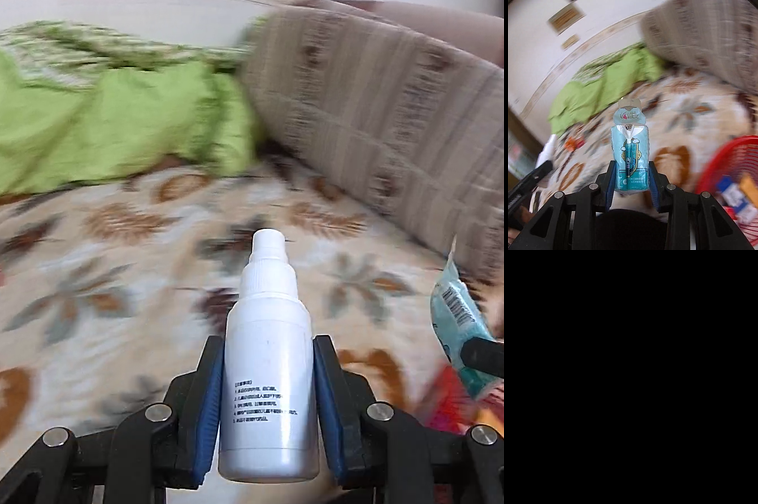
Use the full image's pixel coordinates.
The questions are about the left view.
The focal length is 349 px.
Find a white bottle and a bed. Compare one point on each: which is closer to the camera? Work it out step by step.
White bottle: at (269, 366), depth: about 9.9 cm
Bed: at (57, 309), depth: about 33.3 cm
Compare the depths: 9.9 < 33.3
Closer: white bottle
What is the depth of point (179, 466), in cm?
6.6
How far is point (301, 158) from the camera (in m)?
0.81
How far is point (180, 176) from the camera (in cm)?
72.8
